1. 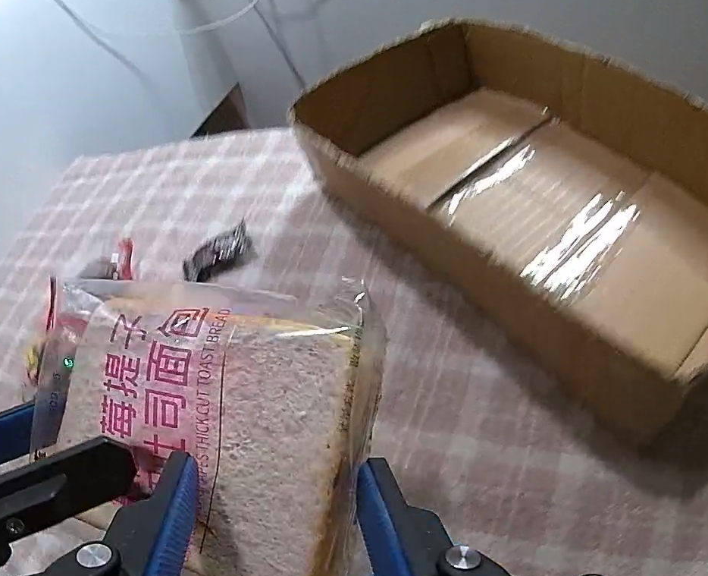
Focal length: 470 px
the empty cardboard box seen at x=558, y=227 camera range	9.4 inches
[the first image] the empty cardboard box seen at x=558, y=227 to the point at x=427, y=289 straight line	3.3 inches
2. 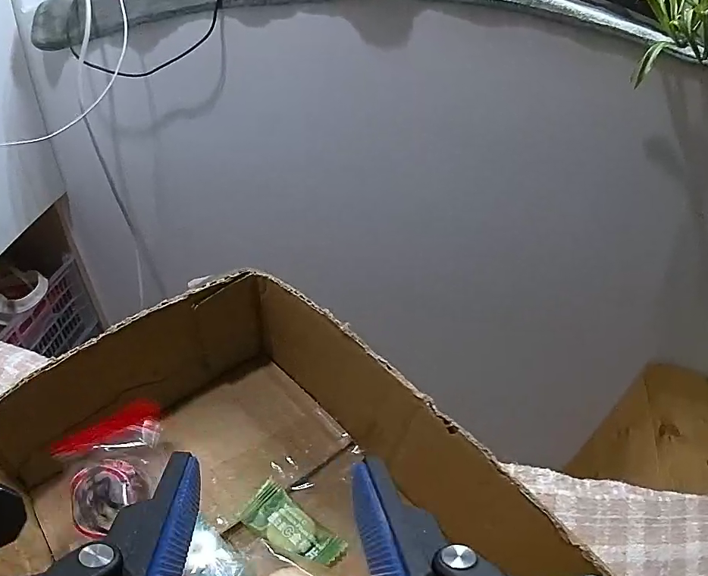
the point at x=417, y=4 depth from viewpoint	16.2 inches
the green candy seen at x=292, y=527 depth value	7.3 inches
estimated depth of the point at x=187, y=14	17.7 inches
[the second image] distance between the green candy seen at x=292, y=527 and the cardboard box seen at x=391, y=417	2.6 inches
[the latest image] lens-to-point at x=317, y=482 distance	8.0 inches
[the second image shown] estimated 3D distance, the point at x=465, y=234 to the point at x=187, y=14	16.6 inches
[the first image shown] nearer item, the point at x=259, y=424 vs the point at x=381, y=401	The point at x=259, y=424
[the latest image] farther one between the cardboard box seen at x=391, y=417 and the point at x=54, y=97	The point at x=54, y=97
